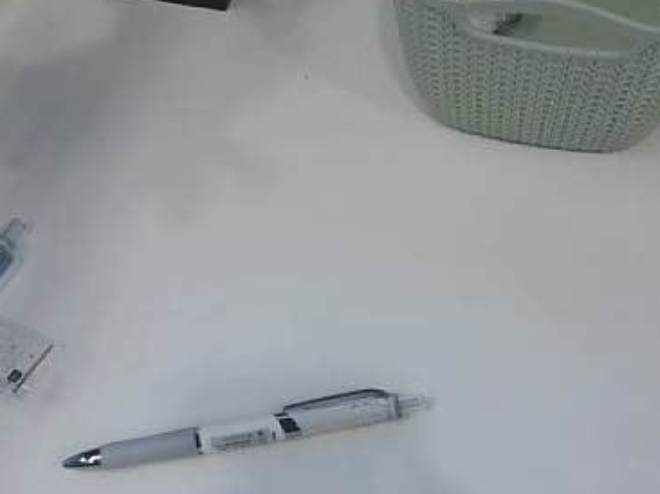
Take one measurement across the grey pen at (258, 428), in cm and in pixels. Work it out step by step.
Actual size ≈ 14.8 cm
Edge pixels: (67, 467), (421, 396)
Size in pixels = √((421 − 67)² + (467 − 396)²) = 361 px
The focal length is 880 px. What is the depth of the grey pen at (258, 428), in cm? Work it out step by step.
Distance = focal length × actual size ÷ size in pixels = 880 × 14.8 ÷ 361 = 36.1 cm
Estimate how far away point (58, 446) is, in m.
0.373
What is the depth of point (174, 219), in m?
0.426
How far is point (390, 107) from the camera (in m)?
0.457
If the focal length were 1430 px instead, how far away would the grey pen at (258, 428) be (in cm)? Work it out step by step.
Distance = focal length × actual size ÷ size in pixels = 1430 × 14.8 ÷ 361 = 58.6 cm
